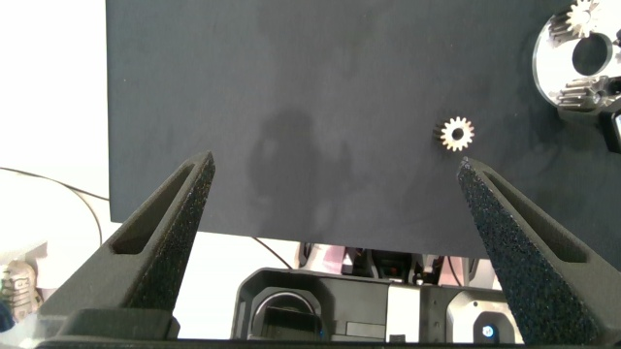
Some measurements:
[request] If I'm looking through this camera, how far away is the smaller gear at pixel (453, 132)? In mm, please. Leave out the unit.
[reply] 397
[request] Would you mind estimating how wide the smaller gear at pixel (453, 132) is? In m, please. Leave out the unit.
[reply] 0.041
